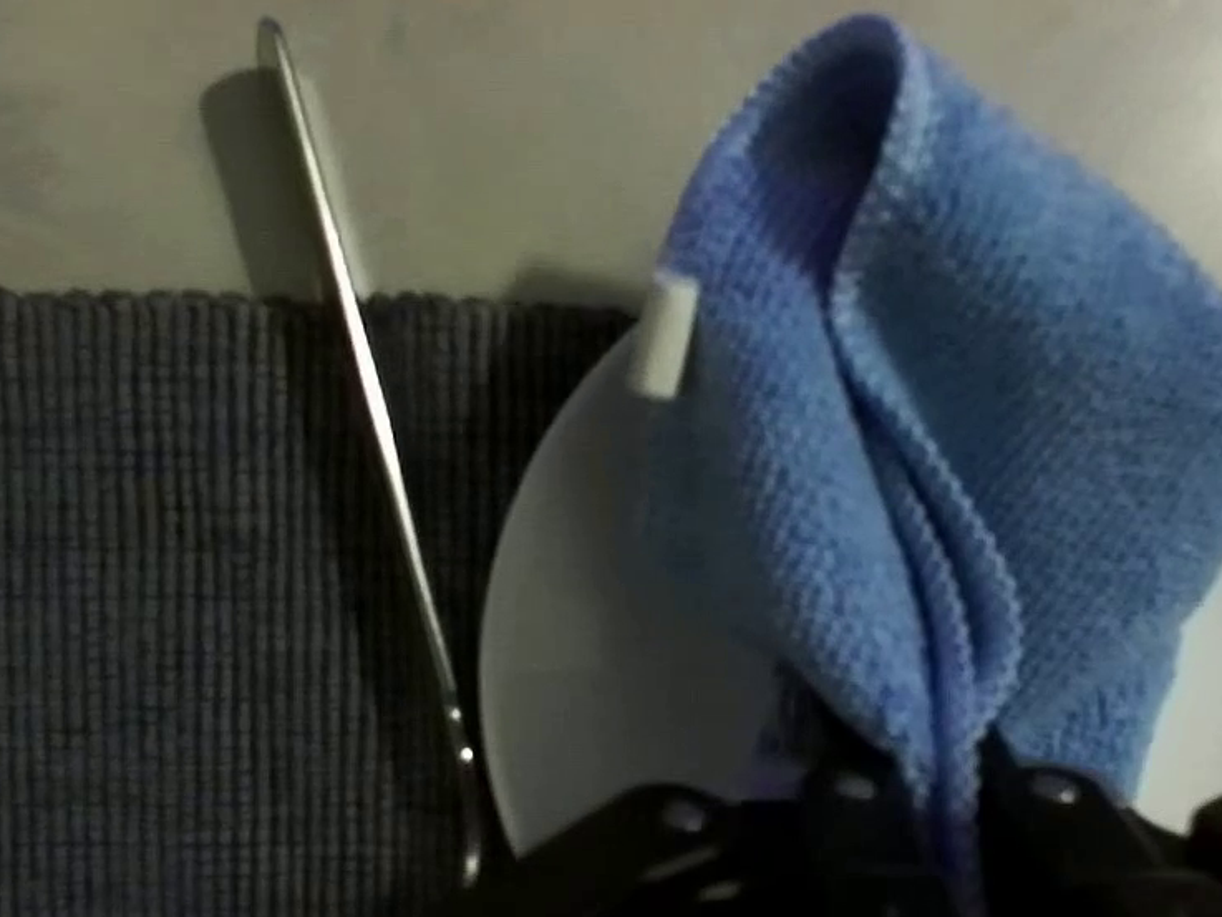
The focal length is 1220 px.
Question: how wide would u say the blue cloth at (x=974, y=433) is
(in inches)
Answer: approximately 3.2 in

